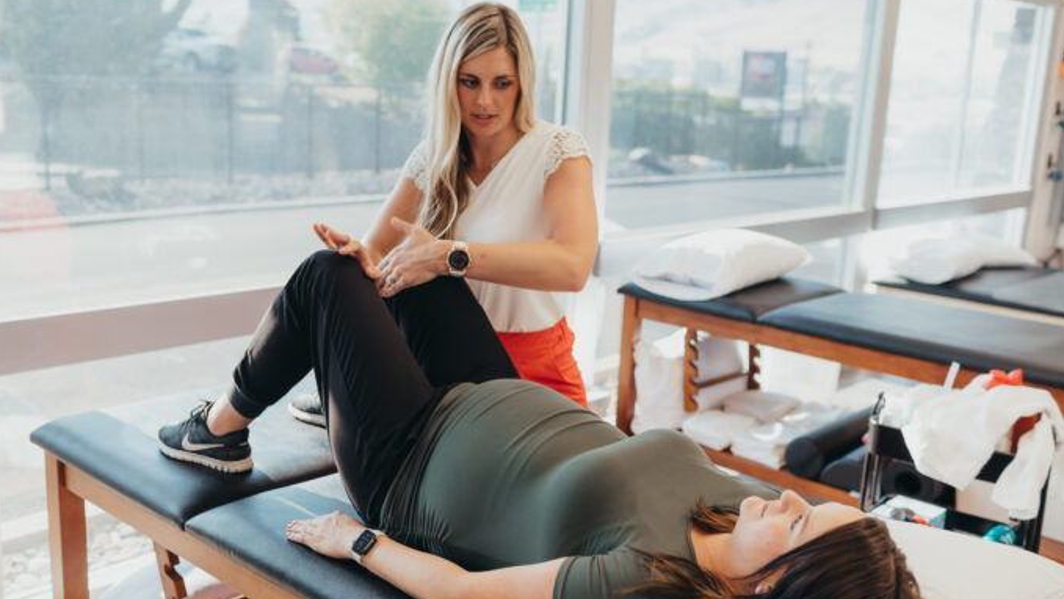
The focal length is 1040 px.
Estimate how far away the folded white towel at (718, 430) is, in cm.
318.4
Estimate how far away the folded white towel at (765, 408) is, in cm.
332.4
